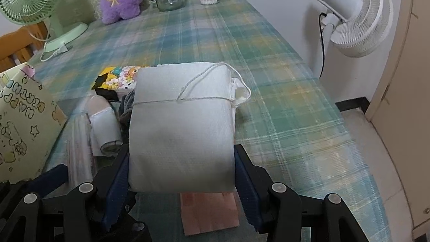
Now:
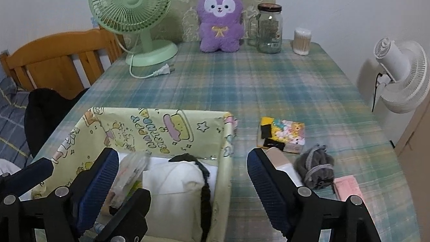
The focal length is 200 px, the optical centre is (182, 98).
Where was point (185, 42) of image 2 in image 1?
[97, 20]
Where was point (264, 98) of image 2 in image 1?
[134, 52]
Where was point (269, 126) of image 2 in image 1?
[105, 75]
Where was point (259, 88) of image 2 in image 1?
[135, 43]
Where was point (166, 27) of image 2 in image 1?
[79, 10]
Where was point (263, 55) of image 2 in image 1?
[162, 13]
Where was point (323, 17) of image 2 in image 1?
out of view
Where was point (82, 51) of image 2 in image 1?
[18, 49]
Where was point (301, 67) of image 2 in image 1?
[198, 14]
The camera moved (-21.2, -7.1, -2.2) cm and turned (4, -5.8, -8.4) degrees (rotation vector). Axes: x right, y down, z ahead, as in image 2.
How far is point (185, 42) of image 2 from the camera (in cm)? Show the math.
In image 1: (97, 20)
Lens distortion: too large to triangulate
Depth ~ 70.4 cm
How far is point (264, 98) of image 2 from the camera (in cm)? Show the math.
In image 1: (134, 52)
Lens distortion: too large to triangulate
Depth ~ 39.0 cm
